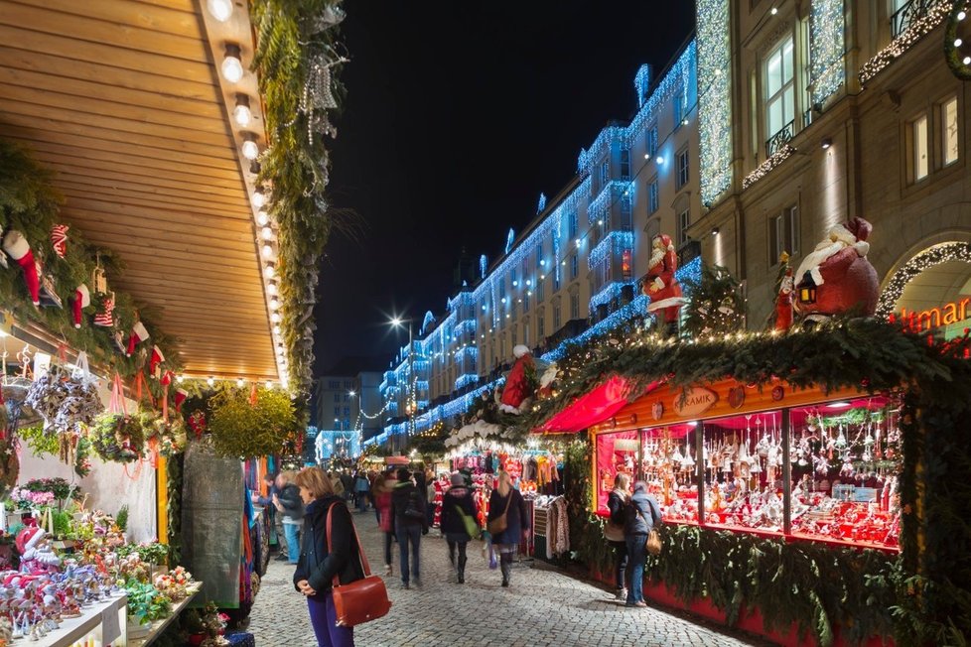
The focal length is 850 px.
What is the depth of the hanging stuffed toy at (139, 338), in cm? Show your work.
Edges: (148, 331), (126, 353)
Physical size ≈ 27.6 cm
Size in the image = √((148 - 126)² + (353 - 331)²) = 31 px
Distance from the camera = focal length × physical size / size in the image = 850 × 27.6 / 31 = 756.8 cm
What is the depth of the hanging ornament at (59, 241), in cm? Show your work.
Edges: (62, 223), (58, 257)
Physical size ≈ 19.2 cm
Size in the image = √((62 - 58)² + (257 - 223)²) = 34 px
Distance from the camera = focal length × physical size / size in the image = 850 × 19.2 / 34 = 480.0 cm
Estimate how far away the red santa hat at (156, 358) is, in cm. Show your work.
Edges: (157, 345), (152, 375)
Physical size ≈ 30.3 cm
Size in the image = √((157 - 152)² + (375 - 345)²) = 30 px
Distance from the camera = focal length × physical size / size in the image = 850 × 30.3 / 30 = 858.5 cm
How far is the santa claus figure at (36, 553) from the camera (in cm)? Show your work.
Edges: (35, 526), (35, 574)
Physical size ≈ 29.8 cm
Size in the image = 574 - 526 = 48 px
Distance from the camera = focal length × physical size / size in the image = 850 × 29.8 / 48 = 527.7 cm
